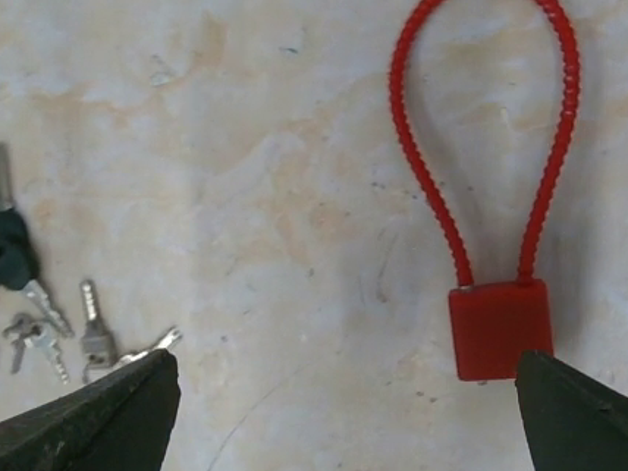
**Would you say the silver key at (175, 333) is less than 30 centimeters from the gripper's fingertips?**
Yes.

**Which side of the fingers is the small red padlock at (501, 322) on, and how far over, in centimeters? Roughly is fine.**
5 centimeters to the right.

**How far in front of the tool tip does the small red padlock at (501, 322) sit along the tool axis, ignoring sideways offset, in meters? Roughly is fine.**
0.03 meters.

